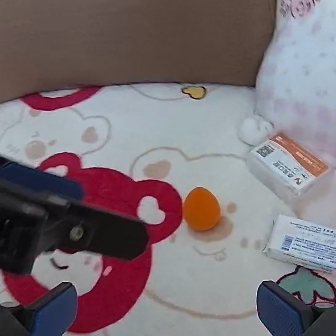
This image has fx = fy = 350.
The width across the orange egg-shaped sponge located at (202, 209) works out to 4 centimetres.
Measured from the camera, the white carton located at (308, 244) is 31 centimetres away.
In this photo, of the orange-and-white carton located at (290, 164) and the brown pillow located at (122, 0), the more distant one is the brown pillow.
